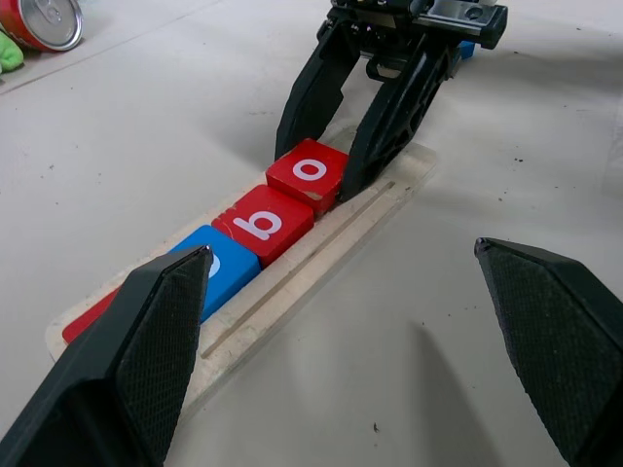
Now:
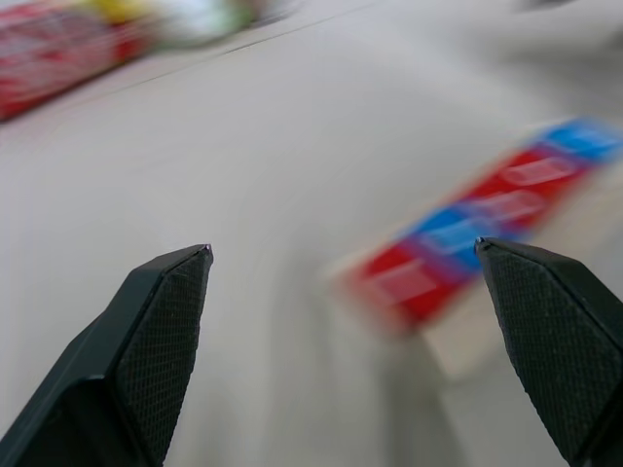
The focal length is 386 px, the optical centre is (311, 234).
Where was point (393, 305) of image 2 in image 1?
hidden
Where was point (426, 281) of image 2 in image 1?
hidden
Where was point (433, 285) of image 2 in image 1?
hidden
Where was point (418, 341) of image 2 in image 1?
hidden
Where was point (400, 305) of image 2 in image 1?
hidden
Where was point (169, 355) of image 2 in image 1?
on the gripper
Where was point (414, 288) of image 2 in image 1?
hidden
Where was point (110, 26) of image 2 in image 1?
out of view
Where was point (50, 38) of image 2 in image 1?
out of view
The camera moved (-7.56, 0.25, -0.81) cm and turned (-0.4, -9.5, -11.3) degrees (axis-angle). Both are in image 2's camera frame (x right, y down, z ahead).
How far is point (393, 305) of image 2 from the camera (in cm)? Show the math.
Match in image 1: hidden, so can't triangulate
Depth ≈ 13.8 cm
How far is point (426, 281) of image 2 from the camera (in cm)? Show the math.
Match in image 1: hidden, so can't triangulate
Depth ≈ 14.4 cm
